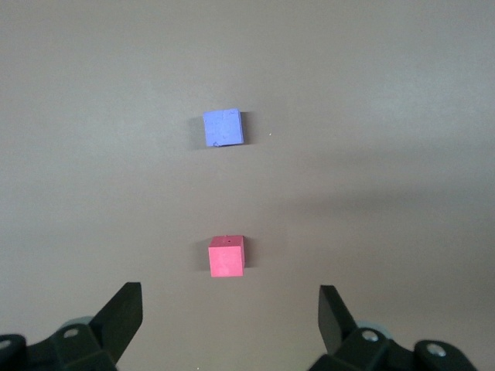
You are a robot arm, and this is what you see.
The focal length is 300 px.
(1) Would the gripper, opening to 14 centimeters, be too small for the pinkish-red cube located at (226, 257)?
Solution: no
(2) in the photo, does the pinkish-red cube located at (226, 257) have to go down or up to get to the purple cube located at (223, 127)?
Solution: up
